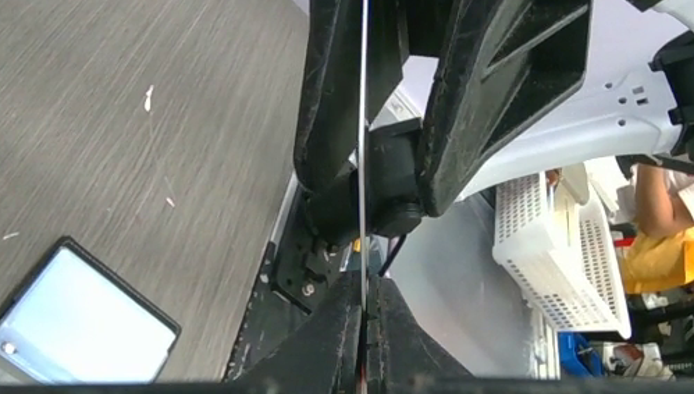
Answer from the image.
Q1. Pixel (223, 22) closer than 100 centimetres to the lens?
A1. Yes

Q2. Give the 3D distance separating pixel (64, 192) and pixel (171, 272).
A2. Roughly 9 centimetres

Q3. At what distance from the camera does pixel (590, 176) appear?
A3. Roughly 112 centimetres

Q4. Compare the depth of pixel (264, 333) and pixel (568, 227); which is closer to the camera?
A4. Pixel (264, 333)

Q5. How far does pixel (171, 272) lie from the point of view of this shot?
A5. Roughly 45 centimetres

Q6. Compare the depth of pixel (224, 302) and pixel (64, 192); which is closer to the camera?
A6. Pixel (64, 192)

